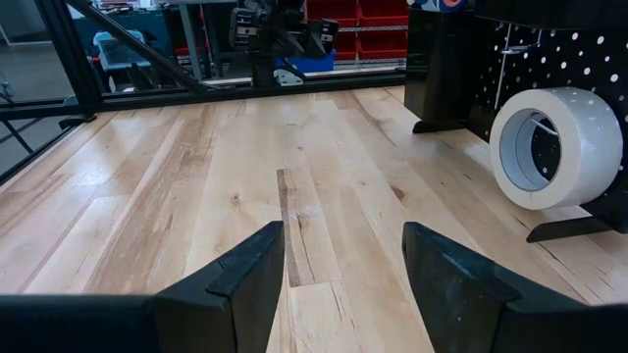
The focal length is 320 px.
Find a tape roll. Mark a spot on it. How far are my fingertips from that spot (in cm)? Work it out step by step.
Where the fingertips would meet: pixel (345, 232), depth ~ 10.9 cm
Tape roll: pixel (579, 113), depth ~ 25.6 cm
Ahead = object depth - fingertip depth = 25.6 - 10.9 = 14.7 cm
Right of the fingertips ~ 20.6 cm
Down from the fingertips ~ -7.2 cm
Straight-line distance = sqrt(ahead**2 + right**2 + down**2) = sqrt(14.7**2 + 20.6**2 + (-7.2)**2) = 26.3 cm
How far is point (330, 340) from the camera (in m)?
0.218
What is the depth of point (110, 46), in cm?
227.4
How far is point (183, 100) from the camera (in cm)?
67.8
